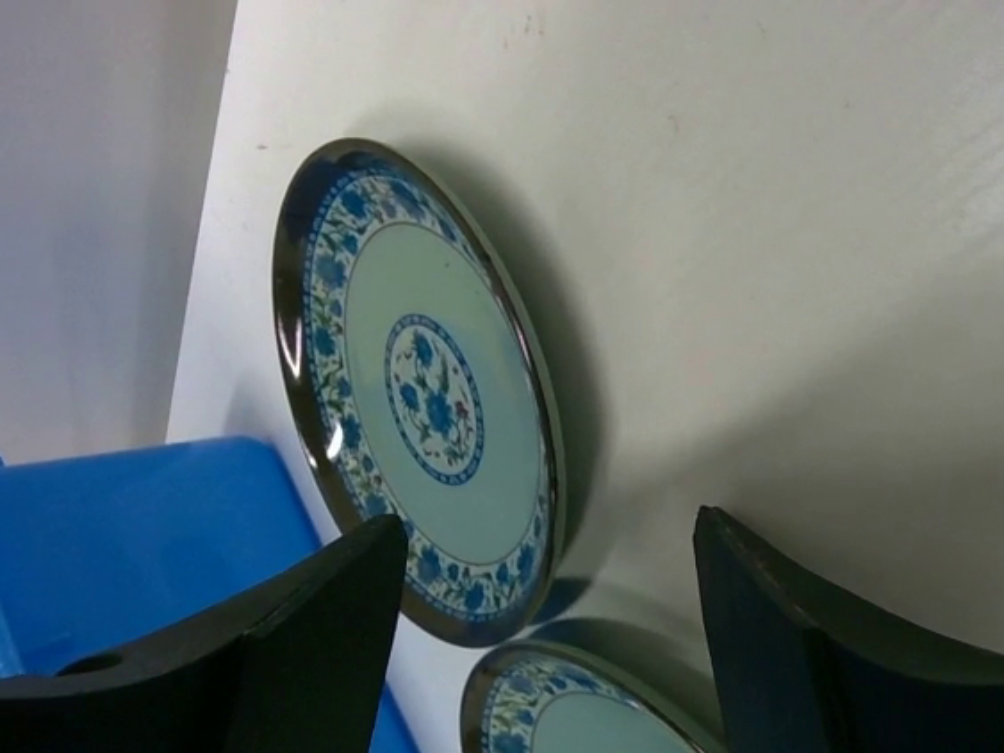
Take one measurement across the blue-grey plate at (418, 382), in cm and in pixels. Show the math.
True size ≈ 14.7 cm
Edges: (336, 141), (501, 639)
Size in the image = √((501 − 336)² + (639 − 141)²) = 525 px
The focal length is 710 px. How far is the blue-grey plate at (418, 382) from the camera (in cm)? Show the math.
Distance = focal length × true size / size in the image = 710 × 14.7 / 525 = 19.9 cm
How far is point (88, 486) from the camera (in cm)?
29.1
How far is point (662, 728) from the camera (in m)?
0.175
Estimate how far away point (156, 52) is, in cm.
27.6
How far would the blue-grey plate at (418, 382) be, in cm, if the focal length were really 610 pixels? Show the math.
Distance = focal length × true size / size in the image = 610 × 14.7 / 525 = 17.1 cm
